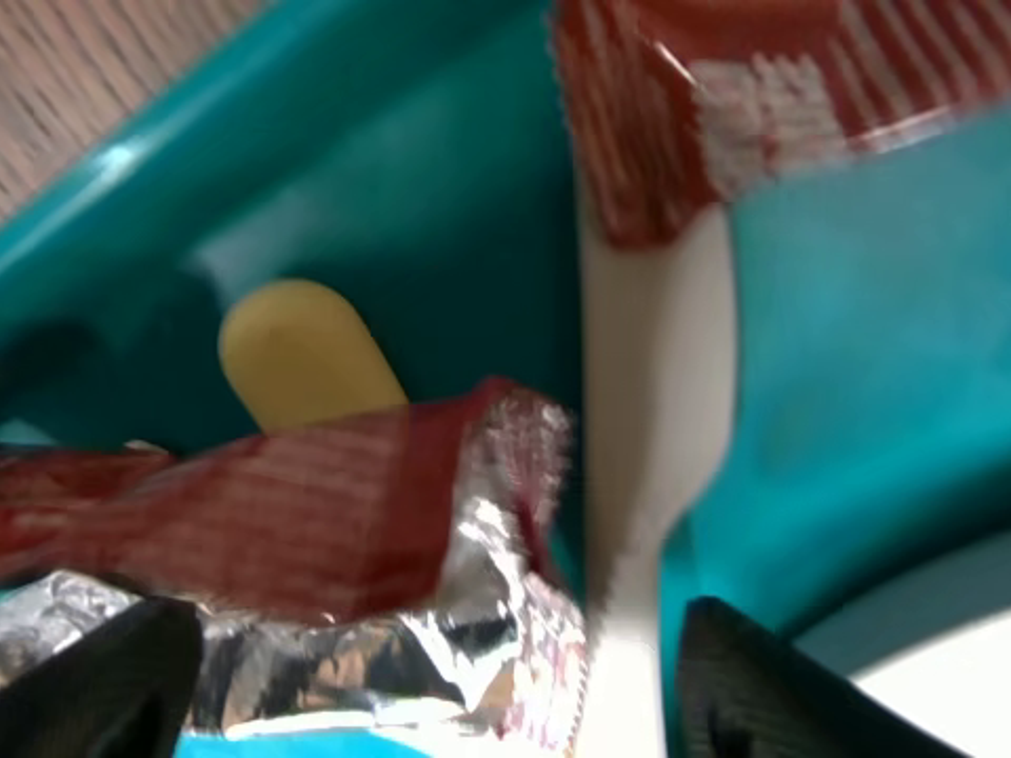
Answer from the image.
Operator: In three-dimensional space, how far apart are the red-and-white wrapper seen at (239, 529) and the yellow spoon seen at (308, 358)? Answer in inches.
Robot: 1.0 in
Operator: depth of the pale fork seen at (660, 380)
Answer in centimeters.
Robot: 9.8 cm
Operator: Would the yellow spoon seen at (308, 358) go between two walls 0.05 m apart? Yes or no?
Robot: yes
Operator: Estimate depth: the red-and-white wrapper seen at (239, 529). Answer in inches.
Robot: 3.7 in
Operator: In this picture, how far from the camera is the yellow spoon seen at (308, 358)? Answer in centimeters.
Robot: 10.3 cm
